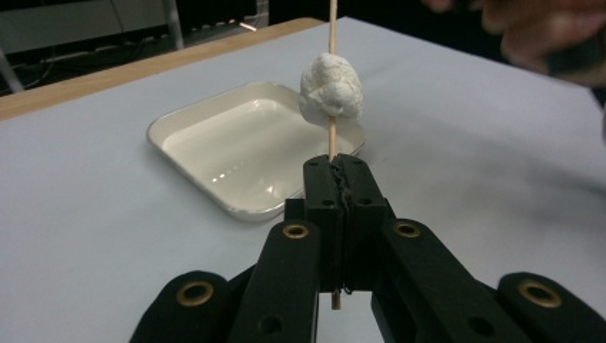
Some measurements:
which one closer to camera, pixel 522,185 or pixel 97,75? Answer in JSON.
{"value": "pixel 522,185"}
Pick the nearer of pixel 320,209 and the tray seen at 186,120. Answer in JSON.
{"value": "pixel 320,209"}
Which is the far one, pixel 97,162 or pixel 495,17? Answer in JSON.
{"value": "pixel 97,162"}
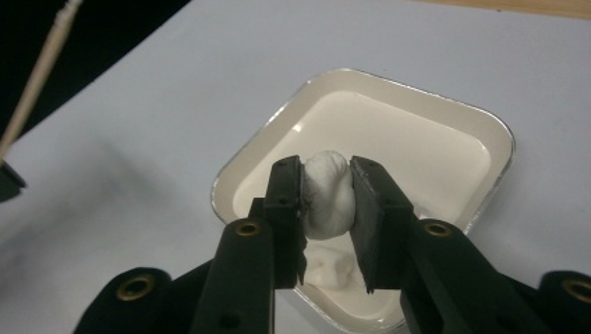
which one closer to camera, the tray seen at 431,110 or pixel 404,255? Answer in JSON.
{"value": "pixel 404,255"}
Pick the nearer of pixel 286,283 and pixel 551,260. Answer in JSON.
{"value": "pixel 286,283"}
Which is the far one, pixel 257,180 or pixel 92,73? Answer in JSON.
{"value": "pixel 92,73"}
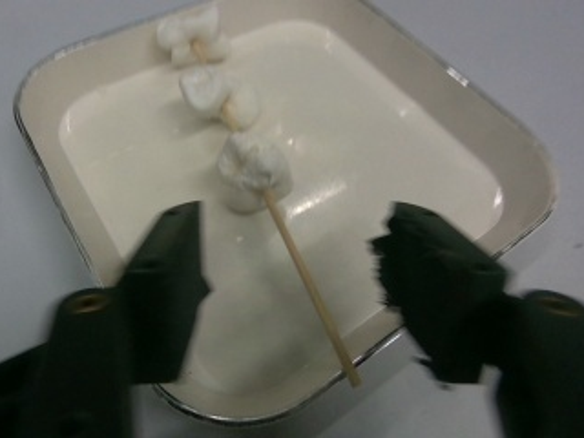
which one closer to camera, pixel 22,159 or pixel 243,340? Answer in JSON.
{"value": "pixel 243,340"}
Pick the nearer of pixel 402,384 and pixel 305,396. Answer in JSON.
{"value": "pixel 305,396"}
